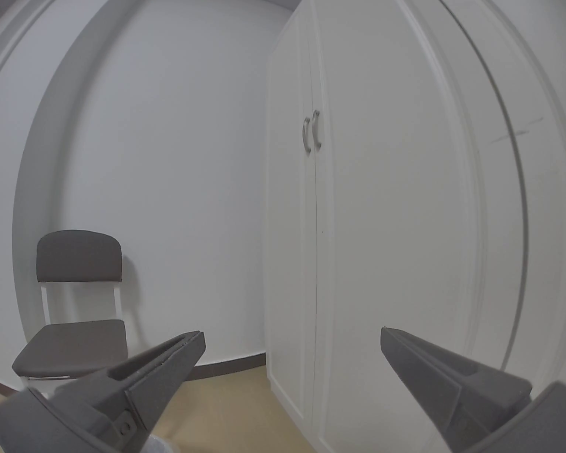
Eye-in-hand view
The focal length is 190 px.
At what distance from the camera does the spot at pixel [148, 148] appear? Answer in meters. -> 0.807m.
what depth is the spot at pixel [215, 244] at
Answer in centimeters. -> 93.9cm.
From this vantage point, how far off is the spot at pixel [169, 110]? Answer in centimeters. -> 85.0cm.
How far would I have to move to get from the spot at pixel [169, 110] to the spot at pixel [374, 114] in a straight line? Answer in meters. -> 1.029m.
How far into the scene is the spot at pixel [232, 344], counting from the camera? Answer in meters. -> 0.932m.
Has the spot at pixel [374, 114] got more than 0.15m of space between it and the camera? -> Yep.
